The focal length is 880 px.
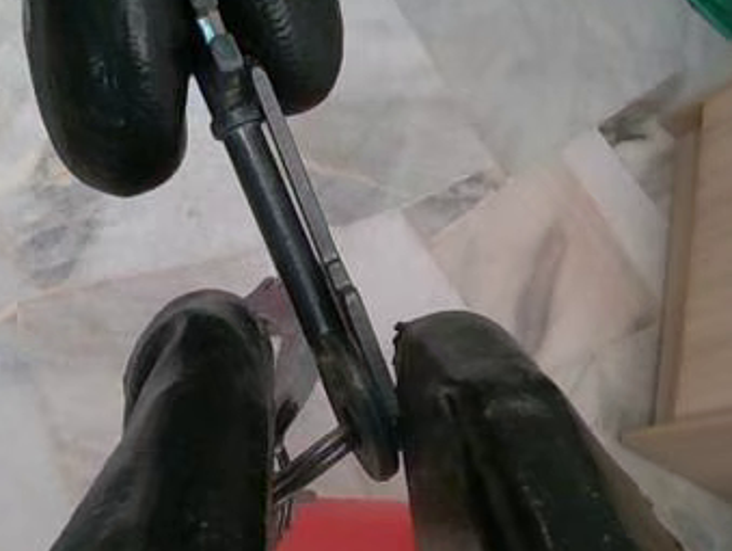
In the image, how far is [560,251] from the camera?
122.3 centimetres

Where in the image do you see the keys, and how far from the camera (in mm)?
(294, 256), 99 mm

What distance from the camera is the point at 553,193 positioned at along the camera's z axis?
1252mm

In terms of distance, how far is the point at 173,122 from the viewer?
0.10 meters

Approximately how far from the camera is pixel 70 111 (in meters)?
0.09

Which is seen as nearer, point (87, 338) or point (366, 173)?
point (87, 338)

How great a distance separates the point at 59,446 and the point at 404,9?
0.74 meters

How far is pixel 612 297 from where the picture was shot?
1252mm

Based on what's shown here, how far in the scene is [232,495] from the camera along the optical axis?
64mm

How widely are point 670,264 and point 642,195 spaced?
0.398 feet

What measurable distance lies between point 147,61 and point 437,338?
4.2cm

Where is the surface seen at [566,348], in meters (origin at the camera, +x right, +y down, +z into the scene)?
(0.265, 0.099, 1.179)

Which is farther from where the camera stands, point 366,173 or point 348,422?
point 366,173

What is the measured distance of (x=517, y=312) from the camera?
1.15 metres

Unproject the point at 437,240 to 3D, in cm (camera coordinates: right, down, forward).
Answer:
(8.8, -4.2, 111.3)

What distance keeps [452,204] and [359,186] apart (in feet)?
0.46

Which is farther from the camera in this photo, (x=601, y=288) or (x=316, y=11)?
(x=601, y=288)

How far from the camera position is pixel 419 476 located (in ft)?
0.27
